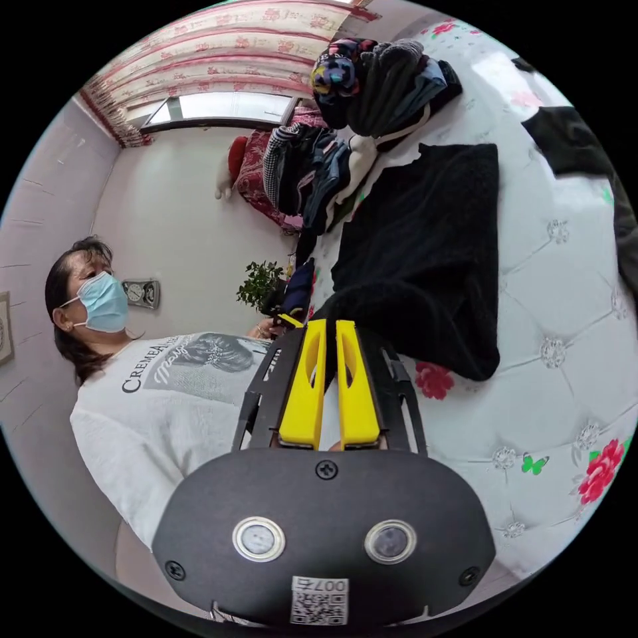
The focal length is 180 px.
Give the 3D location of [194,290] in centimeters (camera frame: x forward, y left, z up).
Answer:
(185.6, 145.0, 40.4)

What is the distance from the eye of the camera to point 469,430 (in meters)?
0.210

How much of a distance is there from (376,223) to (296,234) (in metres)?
1.550

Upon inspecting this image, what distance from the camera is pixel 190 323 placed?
6.324ft

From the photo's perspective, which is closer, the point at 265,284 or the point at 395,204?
the point at 395,204

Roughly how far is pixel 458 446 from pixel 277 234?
90.92 inches

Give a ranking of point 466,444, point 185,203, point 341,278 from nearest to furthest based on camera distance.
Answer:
point 466,444, point 341,278, point 185,203

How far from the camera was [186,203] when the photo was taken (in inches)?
59.99

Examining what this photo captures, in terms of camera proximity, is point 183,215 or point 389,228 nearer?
point 389,228

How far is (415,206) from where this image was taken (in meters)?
0.371

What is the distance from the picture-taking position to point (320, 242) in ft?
3.905

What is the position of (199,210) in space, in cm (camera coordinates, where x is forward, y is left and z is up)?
(160.9, 136.1, 129.6)

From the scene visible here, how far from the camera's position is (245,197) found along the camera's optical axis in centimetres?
164.5

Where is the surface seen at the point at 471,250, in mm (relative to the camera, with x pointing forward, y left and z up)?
(213, -233, 114)

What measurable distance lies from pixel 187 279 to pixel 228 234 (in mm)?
705

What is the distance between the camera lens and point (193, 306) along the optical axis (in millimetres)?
1898

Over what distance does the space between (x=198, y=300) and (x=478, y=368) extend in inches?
94.41

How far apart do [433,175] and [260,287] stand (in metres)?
1.484

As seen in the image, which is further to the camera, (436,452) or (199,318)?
(199,318)

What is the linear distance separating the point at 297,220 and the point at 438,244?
154.4 cm

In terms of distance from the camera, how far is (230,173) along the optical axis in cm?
140.3

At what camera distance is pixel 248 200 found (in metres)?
1.698

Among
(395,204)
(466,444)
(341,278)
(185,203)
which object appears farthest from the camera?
(185,203)
